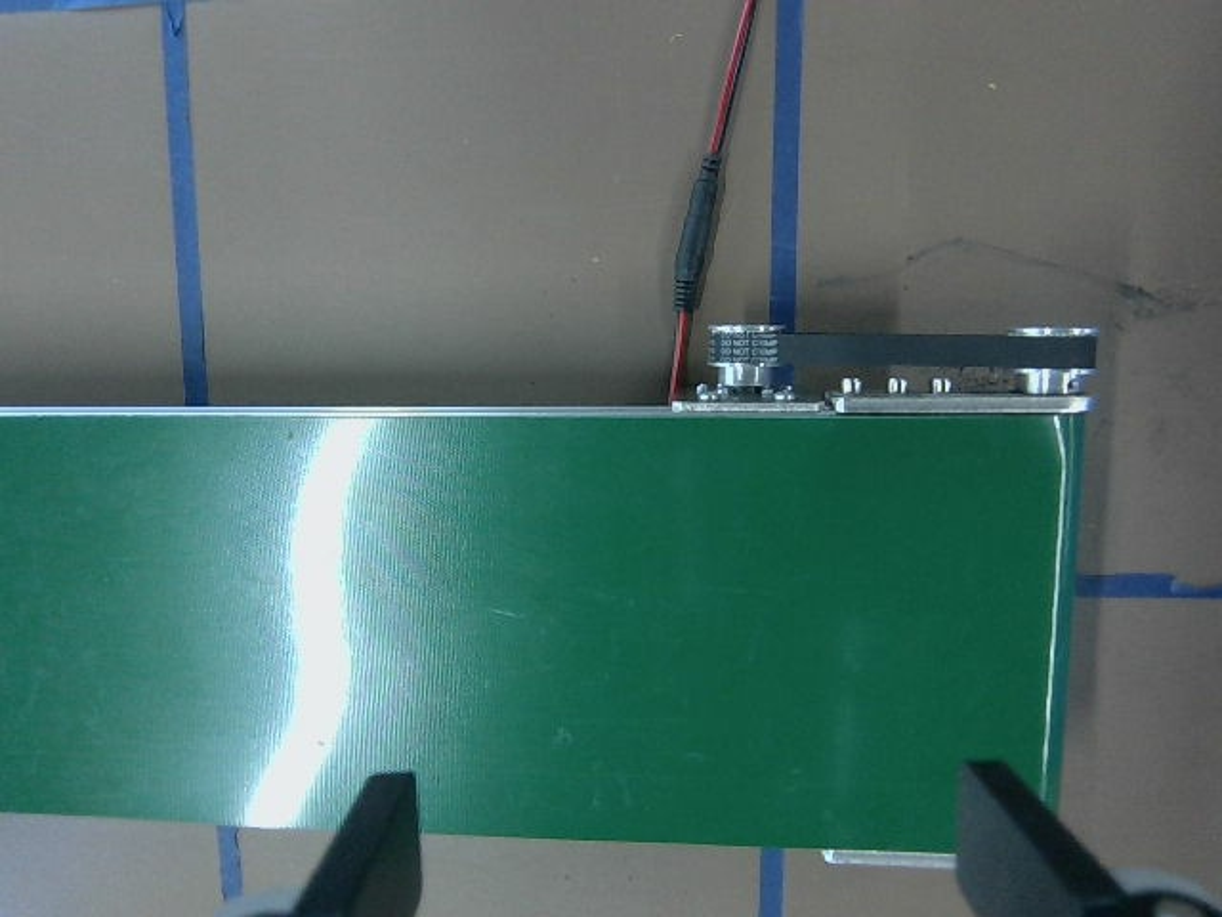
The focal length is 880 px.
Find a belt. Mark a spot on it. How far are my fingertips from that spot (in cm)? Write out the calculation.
Where the fingertips would meet: pixel (682, 784), depth ≈ 16.0 cm
Belt: pixel (535, 633), depth ≈ 29.9 cm
Forward = object depth - fingertip depth = 29.9 - 16.0 = 13.9 cm
Right of the fingertips ≈ -4.0 cm
Down from the fingertips ≈ 0.1 cm
Total distance = √(forward² + right² + down²) = √(13.9² + (-4.0)² + 0.1²) = 14.5 cm
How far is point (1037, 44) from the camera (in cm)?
32.3
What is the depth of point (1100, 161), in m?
0.327
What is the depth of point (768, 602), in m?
0.290
